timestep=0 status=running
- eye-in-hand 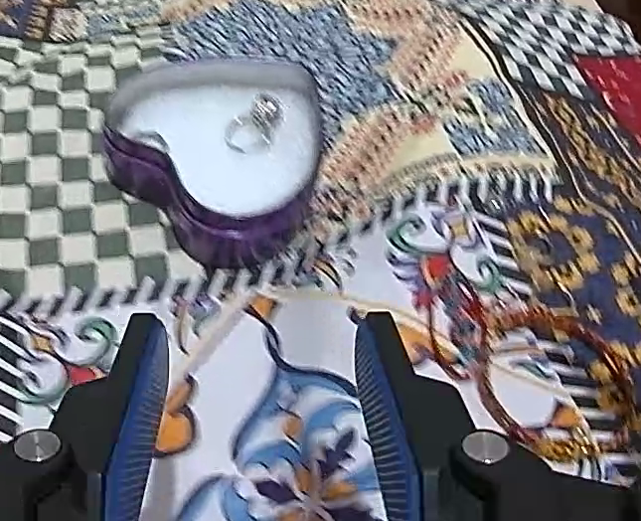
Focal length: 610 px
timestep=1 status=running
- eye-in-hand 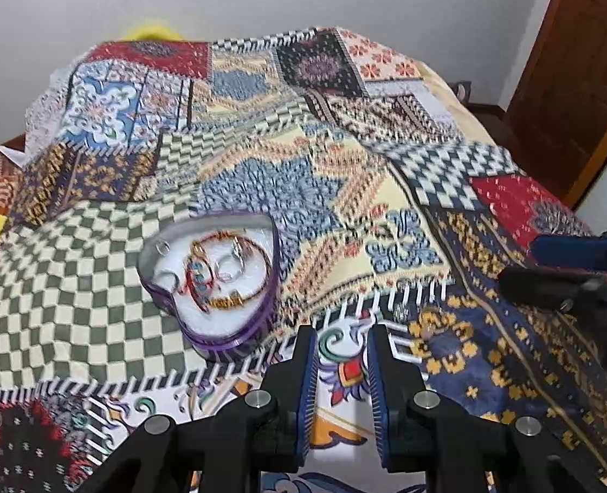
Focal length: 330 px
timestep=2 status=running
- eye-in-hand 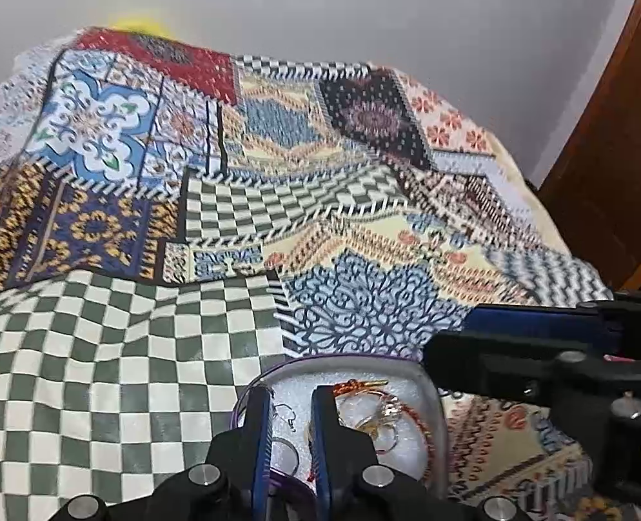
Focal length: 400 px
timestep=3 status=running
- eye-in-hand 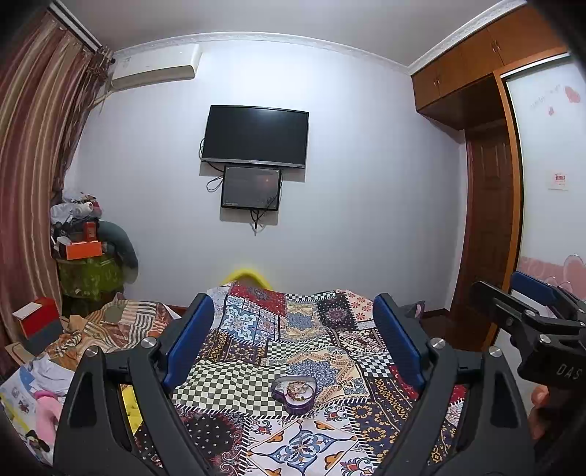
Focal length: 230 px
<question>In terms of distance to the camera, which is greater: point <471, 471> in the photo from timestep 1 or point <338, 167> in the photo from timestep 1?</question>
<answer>point <338, 167> in the photo from timestep 1</answer>
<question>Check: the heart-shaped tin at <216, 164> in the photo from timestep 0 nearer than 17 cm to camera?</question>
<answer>No</answer>
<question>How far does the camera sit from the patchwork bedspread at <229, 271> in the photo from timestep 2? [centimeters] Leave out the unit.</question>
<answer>27</answer>
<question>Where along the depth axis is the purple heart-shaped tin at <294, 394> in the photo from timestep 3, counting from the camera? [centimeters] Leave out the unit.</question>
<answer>38</answer>
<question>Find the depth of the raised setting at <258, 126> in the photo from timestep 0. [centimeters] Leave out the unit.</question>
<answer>26</answer>
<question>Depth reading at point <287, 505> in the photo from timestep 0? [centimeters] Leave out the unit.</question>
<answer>18</answer>
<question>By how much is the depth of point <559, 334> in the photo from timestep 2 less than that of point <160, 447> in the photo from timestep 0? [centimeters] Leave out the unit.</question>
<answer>8</answer>
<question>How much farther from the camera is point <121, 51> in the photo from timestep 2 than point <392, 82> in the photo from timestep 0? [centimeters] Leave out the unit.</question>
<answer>9</answer>
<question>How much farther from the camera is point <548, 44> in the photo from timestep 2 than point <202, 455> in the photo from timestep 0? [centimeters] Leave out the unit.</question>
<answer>122</answer>
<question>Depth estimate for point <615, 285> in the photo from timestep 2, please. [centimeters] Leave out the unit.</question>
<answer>147</answer>
